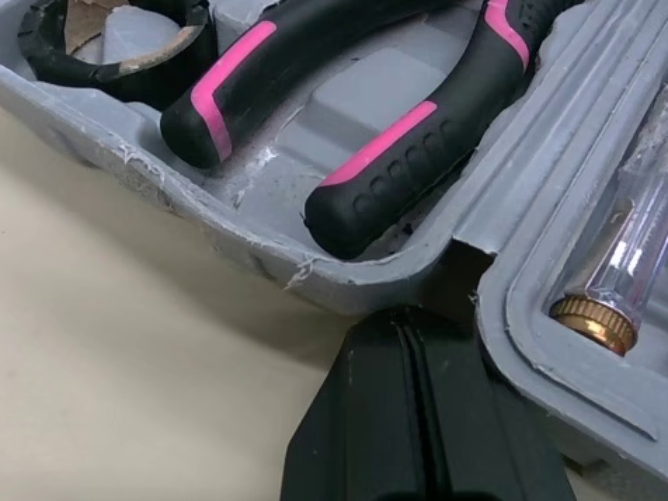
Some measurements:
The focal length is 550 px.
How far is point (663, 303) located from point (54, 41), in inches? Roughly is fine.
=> 5
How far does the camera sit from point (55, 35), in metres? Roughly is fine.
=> 0.13
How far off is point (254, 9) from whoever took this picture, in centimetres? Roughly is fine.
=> 13
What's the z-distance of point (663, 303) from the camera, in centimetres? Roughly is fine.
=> 9
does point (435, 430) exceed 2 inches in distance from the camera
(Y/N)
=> Y
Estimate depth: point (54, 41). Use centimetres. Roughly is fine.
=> 12
